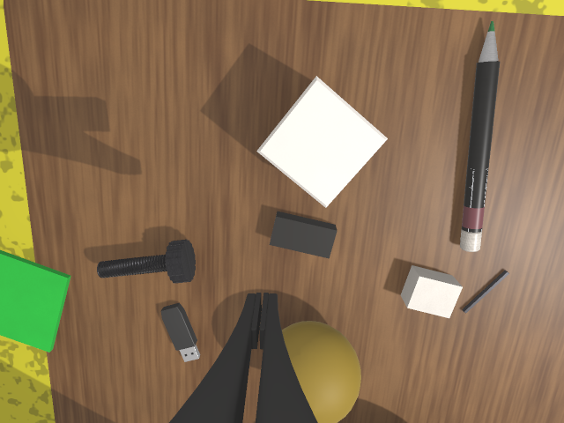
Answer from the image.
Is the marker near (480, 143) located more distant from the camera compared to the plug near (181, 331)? no
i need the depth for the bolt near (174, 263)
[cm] 24.4
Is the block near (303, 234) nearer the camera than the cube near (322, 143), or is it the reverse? cube
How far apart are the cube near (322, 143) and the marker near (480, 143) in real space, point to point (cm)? 10.4
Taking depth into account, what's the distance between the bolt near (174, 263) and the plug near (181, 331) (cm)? 6.7
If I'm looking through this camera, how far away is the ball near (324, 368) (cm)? 22.5
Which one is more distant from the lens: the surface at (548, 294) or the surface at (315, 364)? surface at (548, 294)
